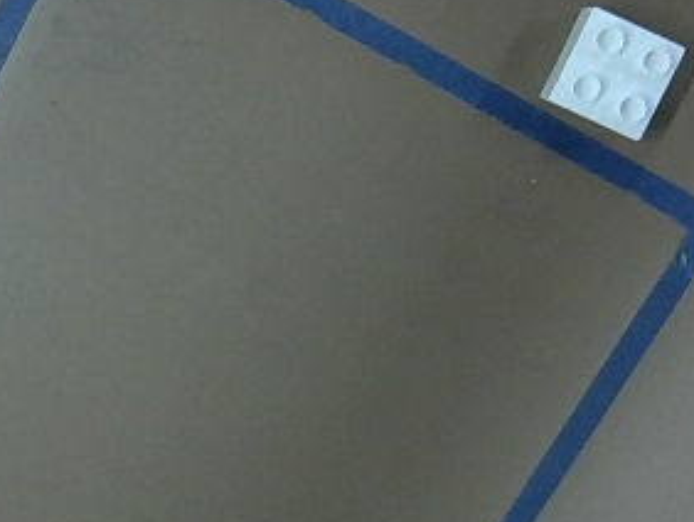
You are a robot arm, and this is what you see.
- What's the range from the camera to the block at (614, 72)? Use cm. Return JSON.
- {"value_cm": 35.7}
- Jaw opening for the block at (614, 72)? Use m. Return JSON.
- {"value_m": 0.034}
